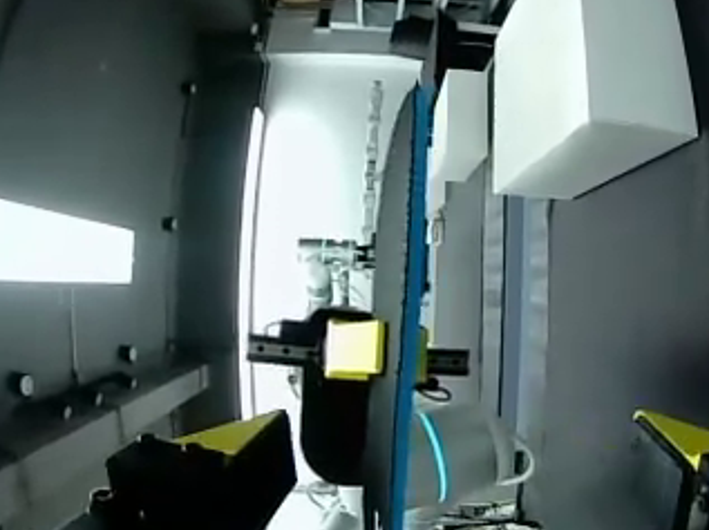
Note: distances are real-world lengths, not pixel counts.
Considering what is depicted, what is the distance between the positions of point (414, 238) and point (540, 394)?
0.859 metres

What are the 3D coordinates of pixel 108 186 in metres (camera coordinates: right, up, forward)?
(-2.125, 0.619, 3.570)

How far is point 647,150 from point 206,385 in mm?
5025

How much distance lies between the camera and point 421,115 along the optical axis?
6.67 inches

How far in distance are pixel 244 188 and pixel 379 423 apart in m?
4.849

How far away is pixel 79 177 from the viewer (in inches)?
123.61

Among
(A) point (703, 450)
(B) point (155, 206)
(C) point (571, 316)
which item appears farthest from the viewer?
(B) point (155, 206)

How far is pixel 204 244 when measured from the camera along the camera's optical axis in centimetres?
486.3

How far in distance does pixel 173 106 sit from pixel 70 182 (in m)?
1.793

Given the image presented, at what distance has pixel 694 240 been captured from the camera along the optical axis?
1.322 ft

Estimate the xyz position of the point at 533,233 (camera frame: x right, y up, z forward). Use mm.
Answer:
(383, 67, 958)

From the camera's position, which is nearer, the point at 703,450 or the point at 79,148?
the point at 703,450

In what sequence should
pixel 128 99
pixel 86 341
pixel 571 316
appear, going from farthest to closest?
pixel 128 99 → pixel 86 341 → pixel 571 316

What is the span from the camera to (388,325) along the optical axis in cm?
17.9

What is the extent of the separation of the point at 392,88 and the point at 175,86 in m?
2.313

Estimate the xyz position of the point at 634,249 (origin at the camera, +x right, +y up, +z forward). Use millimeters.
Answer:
(363, 19, 537)

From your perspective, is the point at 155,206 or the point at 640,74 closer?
the point at 640,74

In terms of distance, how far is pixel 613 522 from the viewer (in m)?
0.530

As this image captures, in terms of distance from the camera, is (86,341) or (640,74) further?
(86,341)

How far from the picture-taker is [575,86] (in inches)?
16.51

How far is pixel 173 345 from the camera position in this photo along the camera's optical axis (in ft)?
16.070

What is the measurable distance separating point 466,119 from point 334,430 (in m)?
1.378

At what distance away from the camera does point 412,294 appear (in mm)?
153
